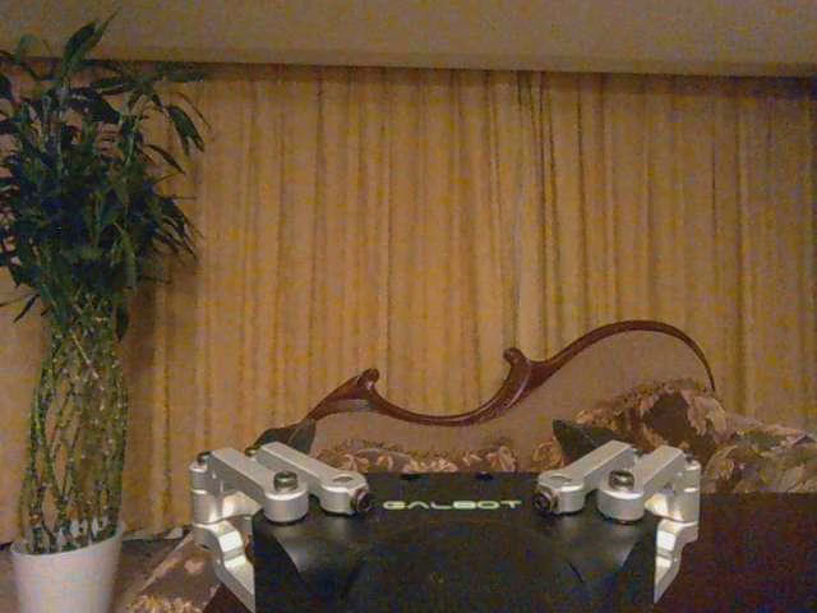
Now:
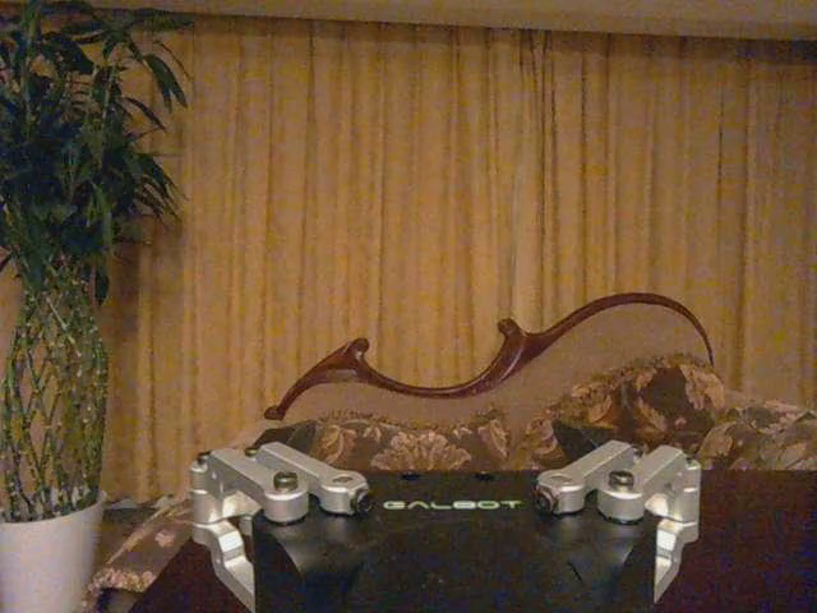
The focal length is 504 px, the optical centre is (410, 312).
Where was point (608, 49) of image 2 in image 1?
[602, 87]
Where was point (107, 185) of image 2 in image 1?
[130, 227]
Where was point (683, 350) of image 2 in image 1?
[684, 375]
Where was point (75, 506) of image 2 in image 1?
[95, 537]
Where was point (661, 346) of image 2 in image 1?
[663, 372]
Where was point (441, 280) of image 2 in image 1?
[447, 310]
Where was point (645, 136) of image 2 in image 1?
[640, 168]
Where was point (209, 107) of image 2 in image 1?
[224, 149]
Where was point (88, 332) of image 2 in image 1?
[110, 367]
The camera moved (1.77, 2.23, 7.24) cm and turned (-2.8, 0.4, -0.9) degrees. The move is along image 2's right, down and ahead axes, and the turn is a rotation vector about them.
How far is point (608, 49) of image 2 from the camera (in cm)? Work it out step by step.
In image 1: (602, 87)
Lens distortion: small
Corrected for the turn = (602, 87) rotated by (2.8, -0.4, 0.9) degrees = (606, 61)
Parallax in y = 61 - 49 = 12 px
Pixels from centre = 61 - 312 = -251 px
Depth = (focal length · move down - pixels from centre · move ahead) / parallax = (504 · 2.23 - (-251) · 7.24) / 12 = (1123.92 - (-1817.24)) / 12 = 2941.16 / 12 = 245.1 cm
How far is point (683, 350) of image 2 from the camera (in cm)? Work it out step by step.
In image 1: (684, 375)
Lens distortion: small
Corrected for the turn = (684, 375) rotated by (2.8, -0.4, 0.9) degrees = (677, 354)
Parallax in x = 677 - 683 = -6 px, too small to triangulate
Estimated depth ≈ 188.7 cm
